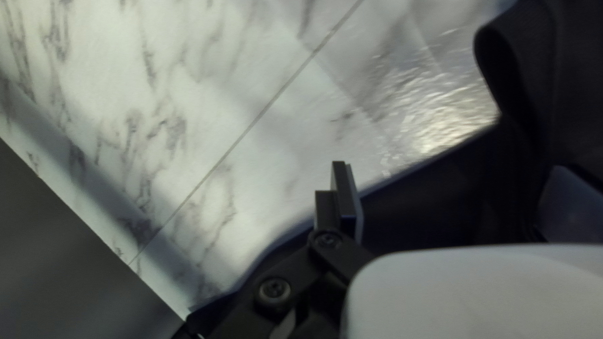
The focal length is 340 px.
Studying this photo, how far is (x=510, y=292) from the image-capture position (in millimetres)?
67

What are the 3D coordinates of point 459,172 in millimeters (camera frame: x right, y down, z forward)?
(88, -3, 190)

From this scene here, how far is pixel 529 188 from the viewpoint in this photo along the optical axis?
171 mm

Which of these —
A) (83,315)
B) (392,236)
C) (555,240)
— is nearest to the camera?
(555,240)

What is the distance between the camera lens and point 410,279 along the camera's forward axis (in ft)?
0.23

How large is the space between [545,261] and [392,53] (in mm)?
139

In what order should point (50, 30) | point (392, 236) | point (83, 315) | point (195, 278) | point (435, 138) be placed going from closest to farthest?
point (435, 138) → point (392, 236) → point (50, 30) → point (195, 278) → point (83, 315)

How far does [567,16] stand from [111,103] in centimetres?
34.3

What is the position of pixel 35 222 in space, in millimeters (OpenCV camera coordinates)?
(-386, 64, 490)

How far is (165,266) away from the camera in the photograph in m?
0.46

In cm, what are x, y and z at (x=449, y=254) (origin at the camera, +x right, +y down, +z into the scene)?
(3.3, 1.7, 7.6)

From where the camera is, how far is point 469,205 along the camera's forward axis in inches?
7.54

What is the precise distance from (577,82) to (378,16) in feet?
0.31

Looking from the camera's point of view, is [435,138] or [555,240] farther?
[435,138]

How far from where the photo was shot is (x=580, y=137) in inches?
6.08

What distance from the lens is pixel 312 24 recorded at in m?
0.20

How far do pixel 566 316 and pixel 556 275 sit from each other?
0.035ft

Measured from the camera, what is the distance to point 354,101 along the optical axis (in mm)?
208

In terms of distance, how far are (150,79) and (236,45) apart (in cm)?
9.8

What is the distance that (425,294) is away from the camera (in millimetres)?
68

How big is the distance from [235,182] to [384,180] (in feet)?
0.44

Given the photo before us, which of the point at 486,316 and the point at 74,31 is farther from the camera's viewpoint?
the point at 74,31

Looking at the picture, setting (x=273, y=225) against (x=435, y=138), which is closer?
(x=435, y=138)
